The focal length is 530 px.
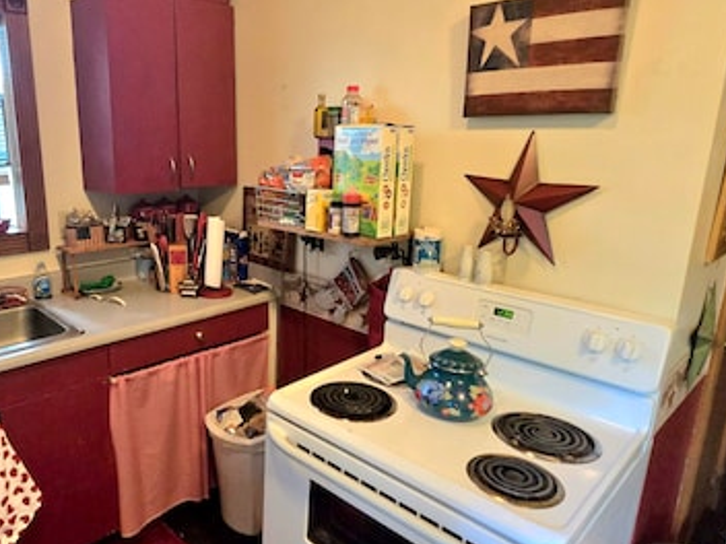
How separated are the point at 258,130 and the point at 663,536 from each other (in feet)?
6.27

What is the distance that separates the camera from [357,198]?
154 cm

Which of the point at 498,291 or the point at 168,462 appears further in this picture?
the point at 168,462

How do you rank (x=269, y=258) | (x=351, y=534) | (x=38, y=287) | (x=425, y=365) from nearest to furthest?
(x=351, y=534) < (x=425, y=365) < (x=38, y=287) < (x=269, y=258)

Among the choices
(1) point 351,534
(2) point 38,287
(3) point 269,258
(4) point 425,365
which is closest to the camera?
(1) point 351,534

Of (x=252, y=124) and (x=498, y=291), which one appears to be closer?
(x=498, y=291)

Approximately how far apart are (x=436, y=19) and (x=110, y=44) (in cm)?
108

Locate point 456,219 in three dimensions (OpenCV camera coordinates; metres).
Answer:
(0.25, -0.15, 1.64)

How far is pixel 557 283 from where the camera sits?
59.3 inches

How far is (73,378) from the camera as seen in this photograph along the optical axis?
1.53 metres

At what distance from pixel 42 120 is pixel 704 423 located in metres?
2.48

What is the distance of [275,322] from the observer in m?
2.22

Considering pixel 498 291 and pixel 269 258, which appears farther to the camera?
pixel 269 258

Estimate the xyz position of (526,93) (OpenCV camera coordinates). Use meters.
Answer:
(0.38, -0.44, 1.41)

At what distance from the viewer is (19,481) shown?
1.42 m

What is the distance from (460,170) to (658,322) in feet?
1.98

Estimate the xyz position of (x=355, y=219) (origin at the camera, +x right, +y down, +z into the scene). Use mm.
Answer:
(-32, -150, 1546)

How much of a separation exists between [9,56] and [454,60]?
59.3 inches

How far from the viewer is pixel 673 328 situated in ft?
4.42

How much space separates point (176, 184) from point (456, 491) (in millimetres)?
1515

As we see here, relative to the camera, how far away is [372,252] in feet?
6.08

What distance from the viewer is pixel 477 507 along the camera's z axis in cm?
102

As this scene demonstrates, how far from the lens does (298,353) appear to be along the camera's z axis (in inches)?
86.2
